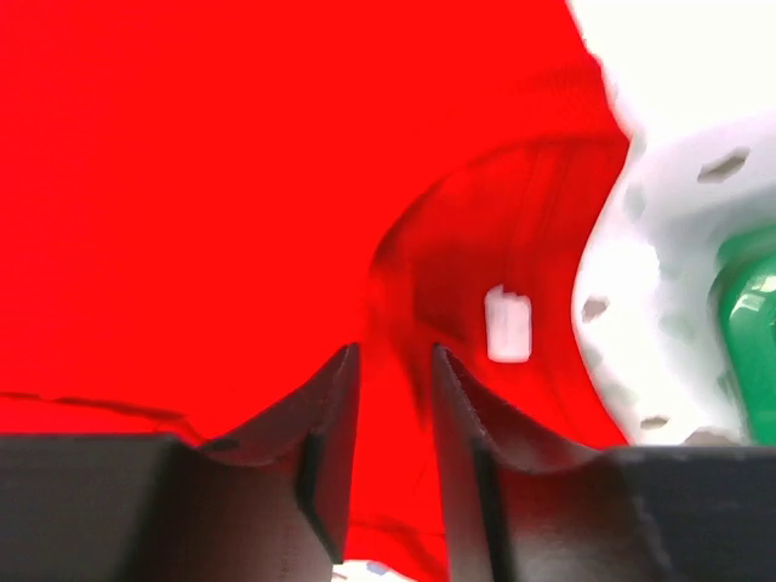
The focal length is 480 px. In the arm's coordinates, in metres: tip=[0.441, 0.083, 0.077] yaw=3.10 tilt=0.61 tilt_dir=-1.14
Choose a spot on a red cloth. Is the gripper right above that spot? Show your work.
Red cloth: at (214, 160)
Where the gripper would land: (437, 296)
Gap right in the image ≈ -0.101 m
Gap up in the image ≈ 0.054 m
Image right, in the arm's axes = (cos(yaw), sin(yaw)) = (cos(3.10), sin(3.10)) = (-0.999, 0.042)
Image up, in the arm's axes = (-sin(yaw), cos(yaw)) = (-0.042, -0.999)
Move = gap right × image right + gap up × image up = -0.101 × (-0.999, 0.042) + 0.054 × (-0.042, -0.999) = (0.099, -0.058) m
Goal = tip + move = (0.441, 0.083) + (0.099, -0.058) = (0.540, 0.025) m
Distance to move = √(0.099² + (-0.058)²) = 0.115 m
Lined up (within 0.02 m)? 0.115 ≥ 0.02, so no
